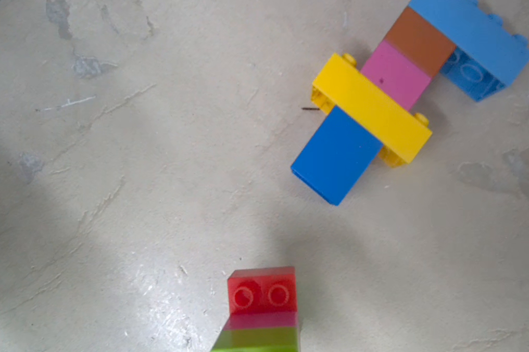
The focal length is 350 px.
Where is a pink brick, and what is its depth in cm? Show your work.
Pixel: (389, 69)
Edges: (371, 55), (420, 95)
Size in pixels = sqrt((420 - 371)^2 + (95 - 55)^2) = 63 px
Real size: about 3.1 cm
Depth = focal length * real size / size in pixels = 350 * 3.1 / 63 = 17.2 cm
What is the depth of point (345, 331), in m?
0.219
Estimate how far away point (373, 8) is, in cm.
21.0
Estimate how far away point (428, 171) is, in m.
0.212
